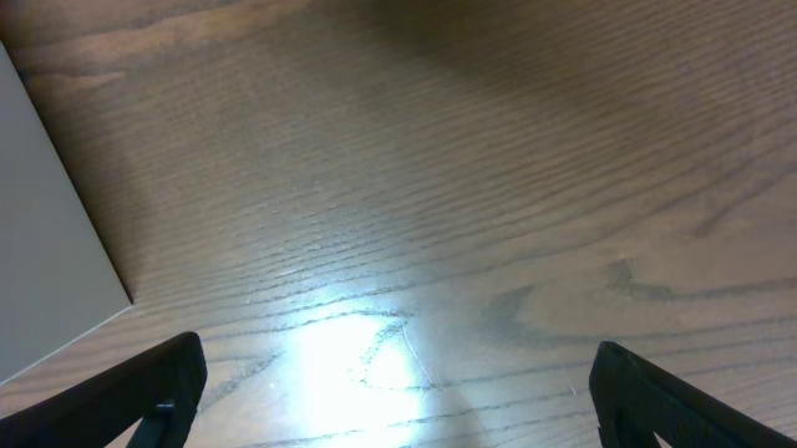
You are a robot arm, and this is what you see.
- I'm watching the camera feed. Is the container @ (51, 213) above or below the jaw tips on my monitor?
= above
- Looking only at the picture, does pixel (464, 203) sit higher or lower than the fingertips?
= higher
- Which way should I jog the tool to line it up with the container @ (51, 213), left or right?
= left
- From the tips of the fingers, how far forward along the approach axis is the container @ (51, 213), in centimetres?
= 11.9
